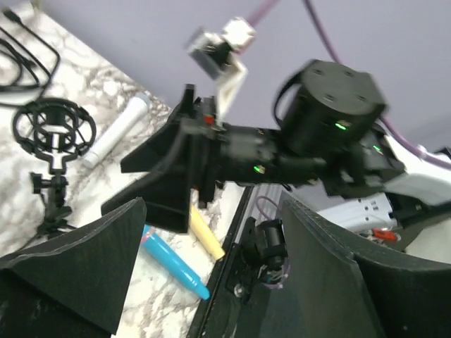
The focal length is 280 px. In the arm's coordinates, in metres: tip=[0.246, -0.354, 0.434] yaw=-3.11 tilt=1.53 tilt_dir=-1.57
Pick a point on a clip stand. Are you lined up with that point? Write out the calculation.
Clip stand: at (55, 120)
Where the gripper would land if lowered straight down: (89, 321)
Offset right in the picture ≈ -0.130 m
Offset up in the picture ≈ 0.194 m
Picture right, in the arm's axes = (cos(yaw), sin(yaw)) = (cos(-3.11), sin(-3.11)) = (-1.000, -0.032)
Picture up, in the arm's axes = (-sin(yaw), cos(yaw)) = (0.032, -1.000)
Move = offset right × picture right + offset up × picture up = -0.130 × (-1.000, -0.032) + 0.194 × (0.032, -1.000) = (0.136, -0.190) m
Goal = tip + move = (0.246, -0.354) + (0.136, -0.190) = (0.382, -0.544) m
Distance to move = √(0.136² + (-0.190)²) = 0.234 m
Lined up (within 0.02 m)? 0.234 ≥ 0.02, so no
